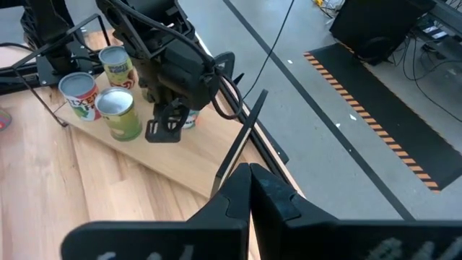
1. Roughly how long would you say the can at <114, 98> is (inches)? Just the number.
4.5
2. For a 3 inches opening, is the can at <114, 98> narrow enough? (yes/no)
Yes.
